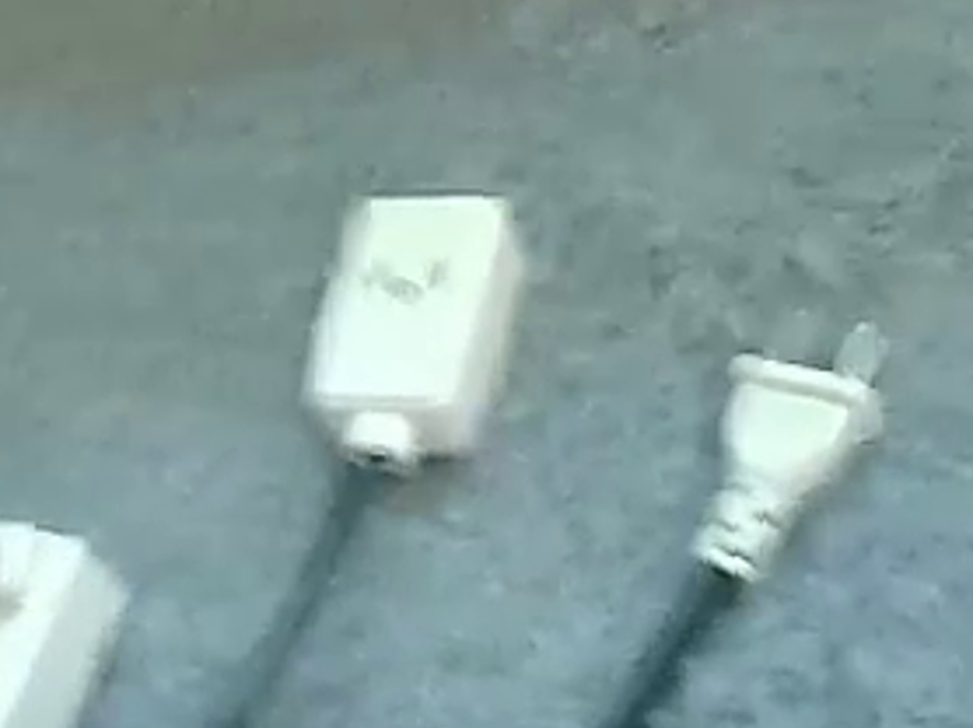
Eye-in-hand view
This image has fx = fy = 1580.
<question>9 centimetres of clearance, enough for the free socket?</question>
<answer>yes</answer>
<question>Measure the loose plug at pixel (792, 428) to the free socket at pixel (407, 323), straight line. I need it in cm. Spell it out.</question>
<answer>seven centimetres</answer>
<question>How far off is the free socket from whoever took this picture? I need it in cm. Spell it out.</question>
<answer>twenty-eight centimetres</answer>
